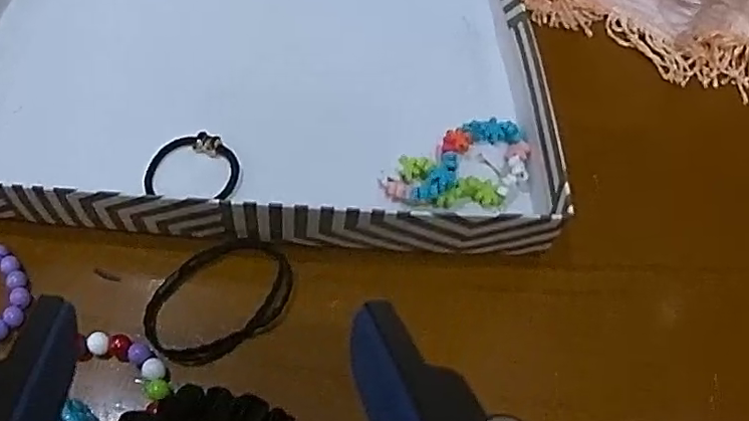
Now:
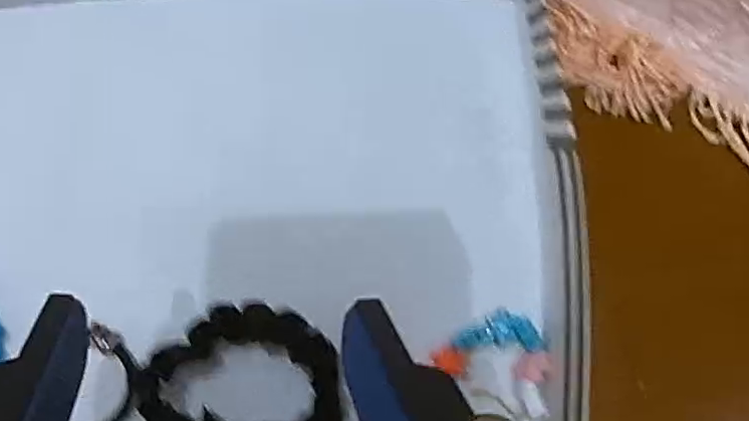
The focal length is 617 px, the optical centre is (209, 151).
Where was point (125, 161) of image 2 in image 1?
[211, 39]
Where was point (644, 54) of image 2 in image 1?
out of view
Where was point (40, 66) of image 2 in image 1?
out of view
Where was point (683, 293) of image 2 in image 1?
[614, 127]
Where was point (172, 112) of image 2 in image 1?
[243, 11]
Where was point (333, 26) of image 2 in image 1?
out of view
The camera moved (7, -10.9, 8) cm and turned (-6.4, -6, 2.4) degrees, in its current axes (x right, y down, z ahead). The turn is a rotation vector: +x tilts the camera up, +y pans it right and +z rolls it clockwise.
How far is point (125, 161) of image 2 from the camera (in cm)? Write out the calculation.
In image 1: (211, 39)
Lens distortion: small
With the camera's turn undone = (211, 39) rotated by (6.4, 6, -2.4) degrees = (271, -36)
Shift in y = -36 - 161 = -197 px
Pixels from centre = -36 - 151 = -187 px
Depth = (focal length * move down - pixels from centre * move ahead) / shift = (617 * (-10.9) - (-187) * 8) / (-197) = (-6725.3 - (-1496)) / (-197) = -5229.3 / (-197) = 26.5 cm
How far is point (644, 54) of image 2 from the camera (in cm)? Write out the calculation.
In image 1: out of view, so can't triangulate
Estimated depth ~ 23.0 cm
